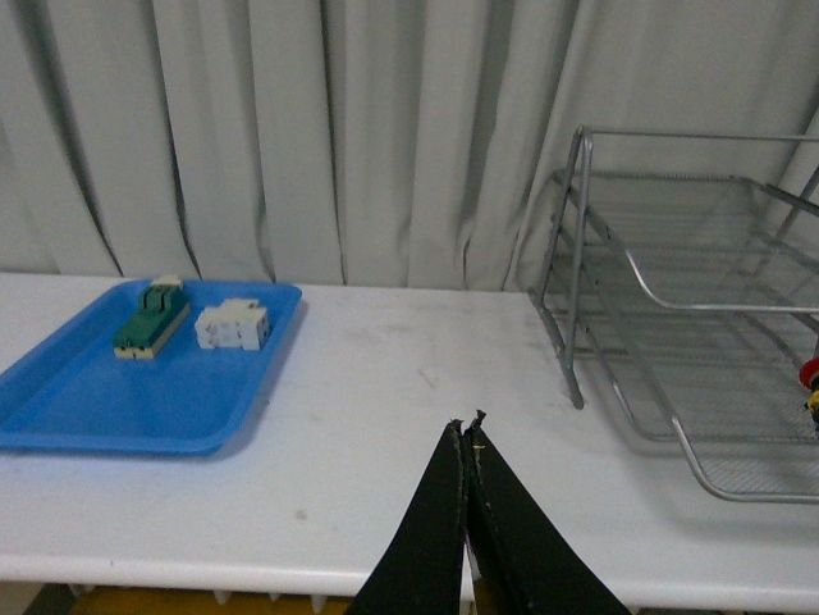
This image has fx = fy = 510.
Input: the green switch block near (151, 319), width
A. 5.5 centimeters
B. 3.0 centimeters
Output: A
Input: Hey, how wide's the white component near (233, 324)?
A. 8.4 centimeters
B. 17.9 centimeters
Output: A
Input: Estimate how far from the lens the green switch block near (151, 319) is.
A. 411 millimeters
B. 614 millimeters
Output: B
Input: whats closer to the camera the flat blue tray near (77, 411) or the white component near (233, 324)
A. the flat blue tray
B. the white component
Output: A
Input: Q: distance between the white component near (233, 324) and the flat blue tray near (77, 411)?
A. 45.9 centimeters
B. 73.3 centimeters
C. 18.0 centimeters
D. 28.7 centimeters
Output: C
